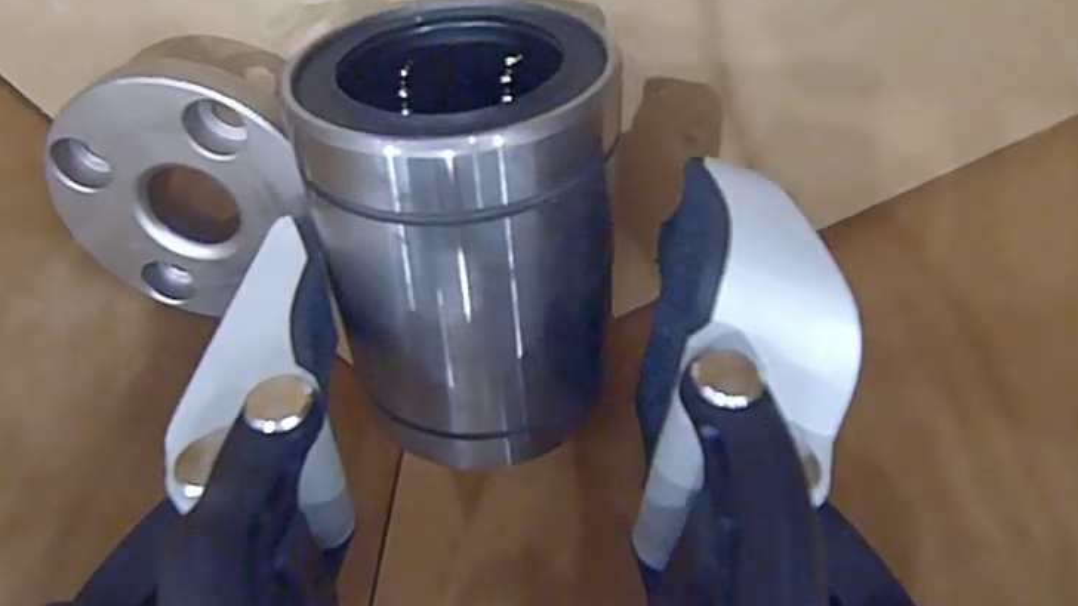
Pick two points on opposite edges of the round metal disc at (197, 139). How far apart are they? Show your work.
Physical span ≈ 5.4 cm
Opposite edges: (99, 263), (266, 53)
Span in pixels = sqrt((266 - 99)^2 + (263 - 53)^2) = 268 px
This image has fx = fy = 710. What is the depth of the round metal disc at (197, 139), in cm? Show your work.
Depth = focal length * physical span / span in pixels = 710 * 5.4 / 268 = 14.3 cm
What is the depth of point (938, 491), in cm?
10.5
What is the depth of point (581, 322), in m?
0.112
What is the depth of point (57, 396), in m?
0.128
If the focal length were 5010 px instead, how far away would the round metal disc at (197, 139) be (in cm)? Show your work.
Depth = focal length * physical span / span in pixels = 5010 * 5.4 / 268 = 100.9 cm
